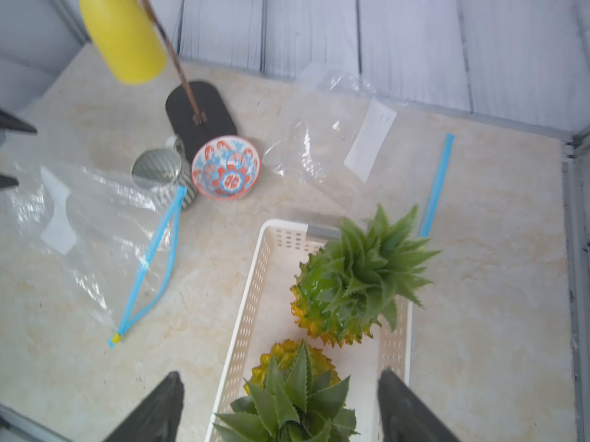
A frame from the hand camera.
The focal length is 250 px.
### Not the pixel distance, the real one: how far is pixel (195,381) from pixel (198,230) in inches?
8.7

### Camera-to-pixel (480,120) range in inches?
20.1

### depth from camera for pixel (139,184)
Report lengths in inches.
15.3

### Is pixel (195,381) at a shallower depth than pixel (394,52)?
yes

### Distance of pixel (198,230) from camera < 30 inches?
yes

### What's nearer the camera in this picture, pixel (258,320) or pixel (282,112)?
pixel (258,320)

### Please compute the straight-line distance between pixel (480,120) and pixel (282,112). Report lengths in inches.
15.2

